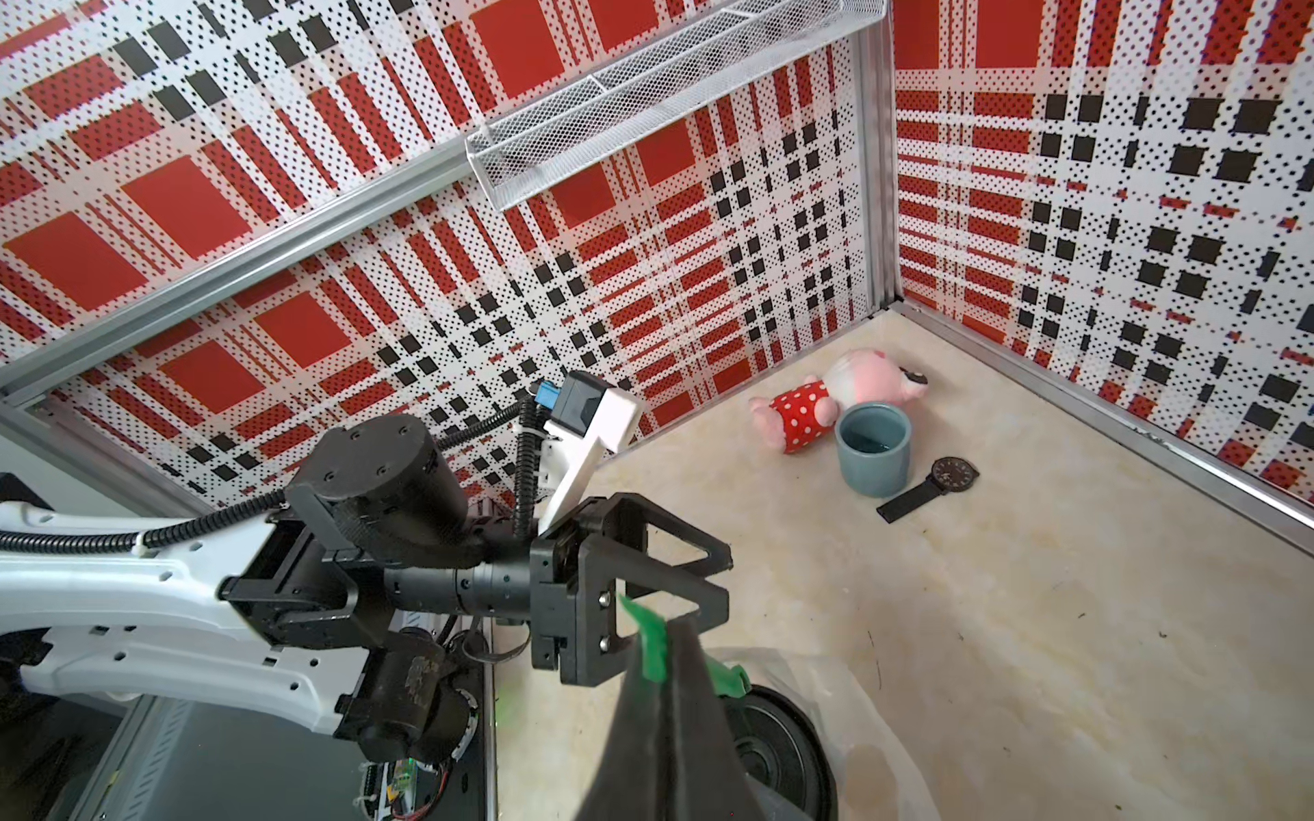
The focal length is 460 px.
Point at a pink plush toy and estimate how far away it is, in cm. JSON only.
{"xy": [791, 420], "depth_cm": 56.0}
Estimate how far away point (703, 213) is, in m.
0.63
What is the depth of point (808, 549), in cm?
50.8
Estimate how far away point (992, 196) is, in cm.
54.6
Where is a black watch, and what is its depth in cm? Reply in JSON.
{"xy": [951, 477], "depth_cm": 50.3}
